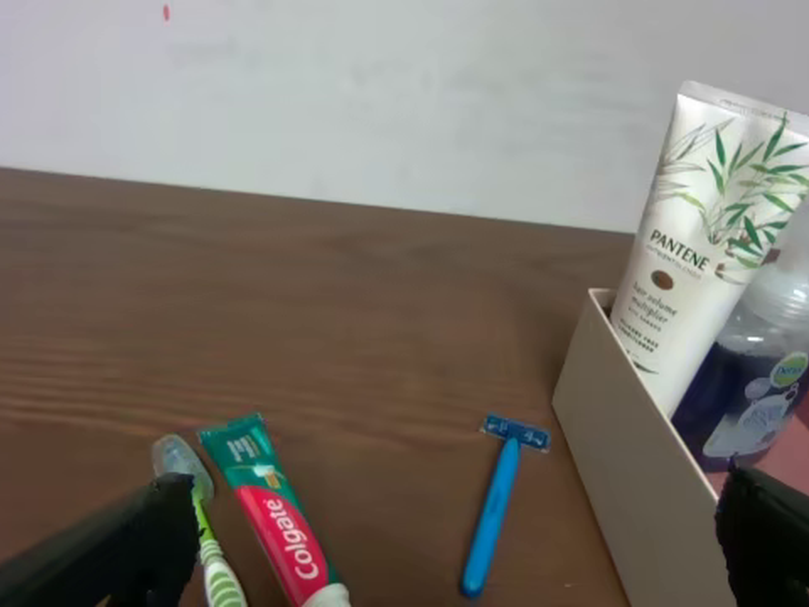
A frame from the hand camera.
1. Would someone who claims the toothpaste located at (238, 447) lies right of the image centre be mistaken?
yes
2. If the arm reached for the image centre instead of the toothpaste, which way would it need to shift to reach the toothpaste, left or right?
left
